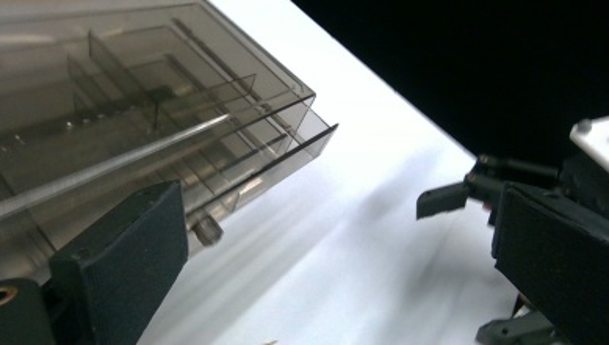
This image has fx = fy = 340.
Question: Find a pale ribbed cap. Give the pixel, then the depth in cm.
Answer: I don't see a pale ribbed cap.

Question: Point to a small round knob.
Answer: <209, 229>

